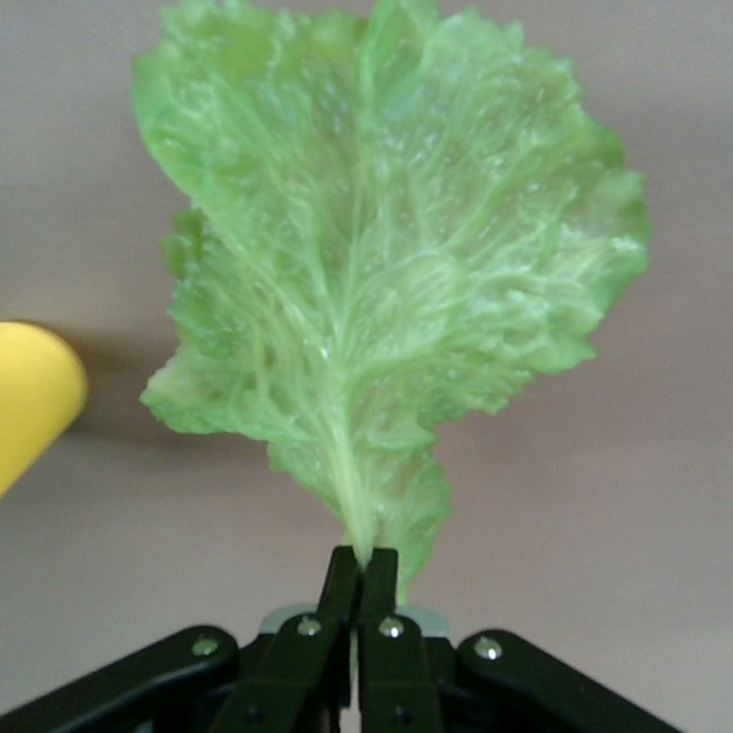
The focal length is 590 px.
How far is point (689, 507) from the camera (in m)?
0.270
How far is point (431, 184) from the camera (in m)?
0.134
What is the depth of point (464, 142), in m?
0.133
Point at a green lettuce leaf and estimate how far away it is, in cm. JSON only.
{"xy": [411, 235], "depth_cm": 13.7}
